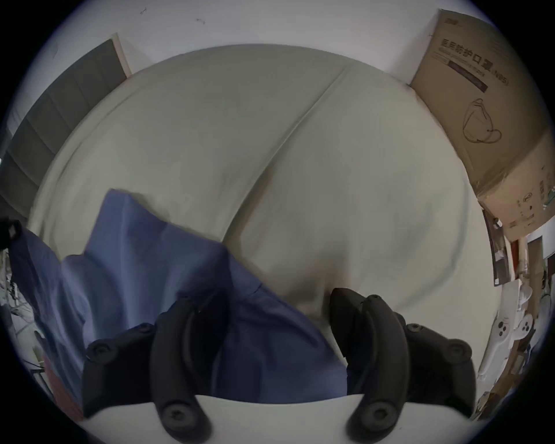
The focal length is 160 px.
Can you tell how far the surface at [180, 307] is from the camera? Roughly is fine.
approx. 7 cm
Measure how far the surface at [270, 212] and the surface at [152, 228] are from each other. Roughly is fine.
approx. 8 cm
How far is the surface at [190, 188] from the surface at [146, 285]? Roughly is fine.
approx. 7 cm
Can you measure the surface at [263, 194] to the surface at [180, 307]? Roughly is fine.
approx. 8 cm
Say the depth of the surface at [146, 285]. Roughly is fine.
approx. 8 cm
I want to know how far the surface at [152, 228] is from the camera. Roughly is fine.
approx. 9 cm
